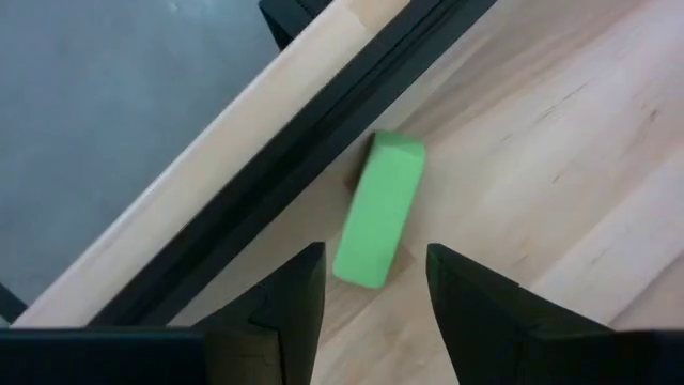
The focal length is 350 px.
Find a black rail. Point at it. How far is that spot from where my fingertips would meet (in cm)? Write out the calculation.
Where the fingertips would meet: at (377, 256), depth ~ 11.0 cm
Black rail: at (310, 150), depth ~ 12.5 cm
Forward = object depth - fingertip depth = 12.5 - 11.0 = 1.5 cm
Right of the fingertips ~ -2.2 cm
Down from the fingertips ~ -3.5 cm
Straight-line distance = sqrt(forward**2 + right**2 + down**2) = sqrt(1.5**2 + (-2.2)**2 + (-3.5)**2) = 4.4 cm
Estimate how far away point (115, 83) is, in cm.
50.7
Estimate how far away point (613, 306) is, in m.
0.149
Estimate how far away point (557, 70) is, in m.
0.138
